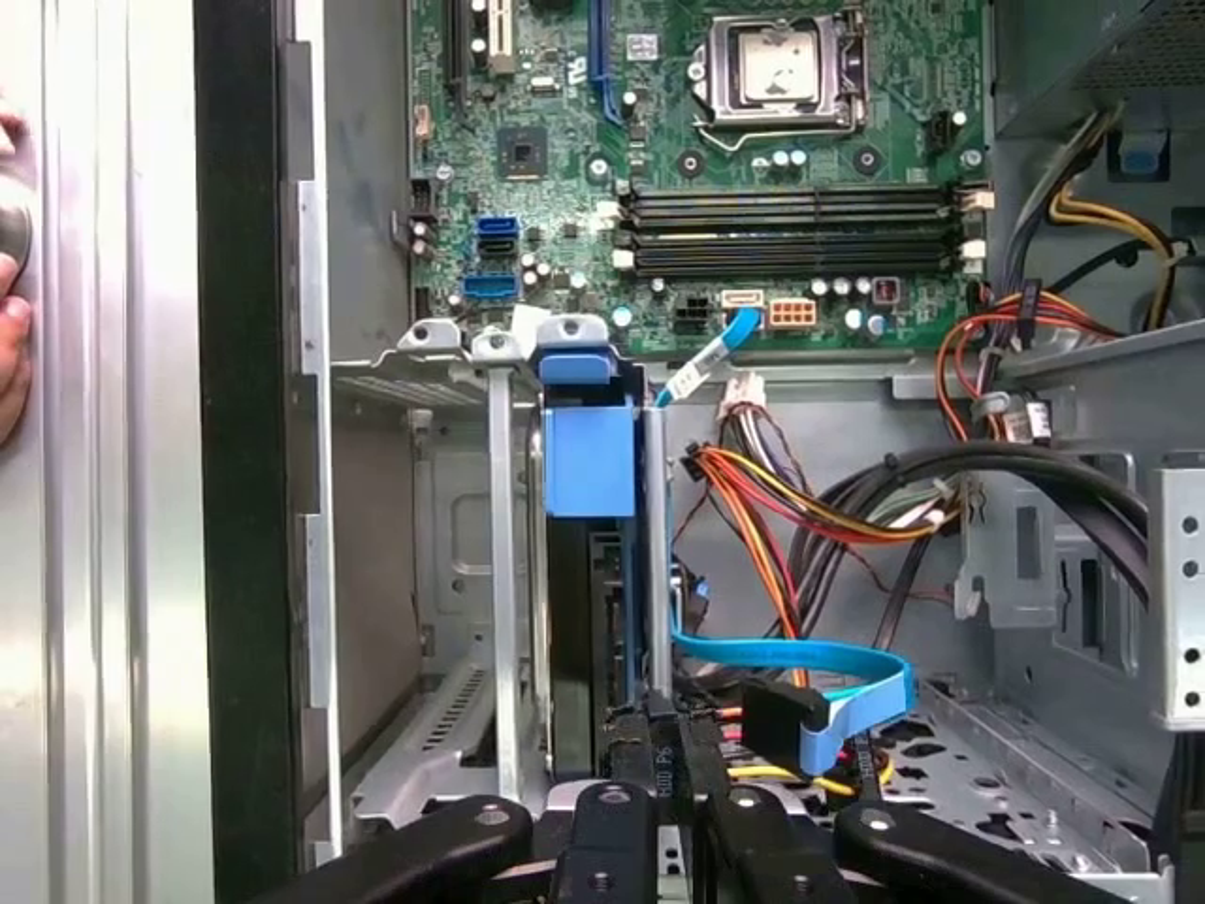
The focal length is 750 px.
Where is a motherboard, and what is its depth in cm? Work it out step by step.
Location: (663, 168)
Opposite edges: (413, 178), (985, 178)
Size in pixels = 985 − 413 = 572 px
True size ≈ 24.6 cm
Depth = focal length × true size ÷ size in pixels = 750 × 24.6 ÷ 572 = 32.3 cm
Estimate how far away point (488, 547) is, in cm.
34.0
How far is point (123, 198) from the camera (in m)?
0.349
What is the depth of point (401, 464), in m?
0.320
